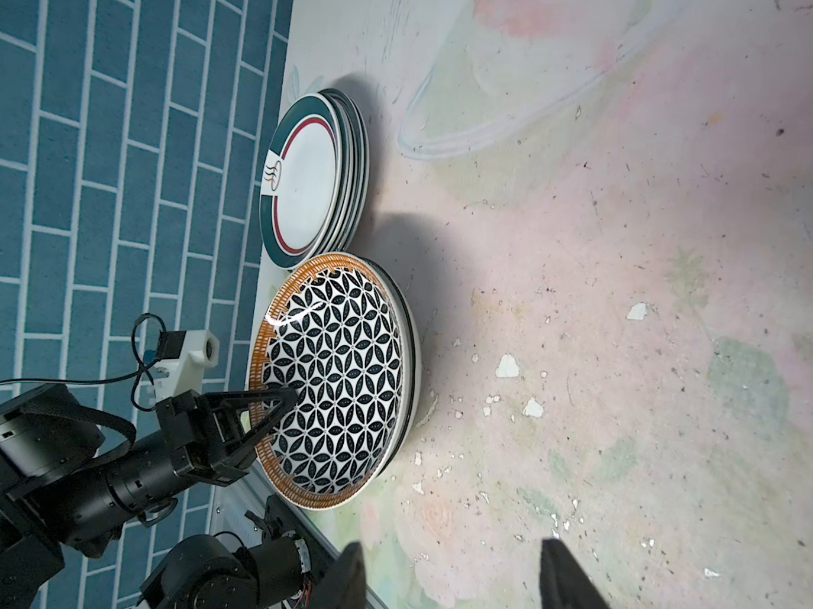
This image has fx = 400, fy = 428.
Operator: Give me the range from the camera to the plate seen at (329, 347).
Robot: ~0.399 metres.
Operator: how much to nudge the hand left or right for the plate seen at (329, 347)
Robot: Left 0.116 metres.
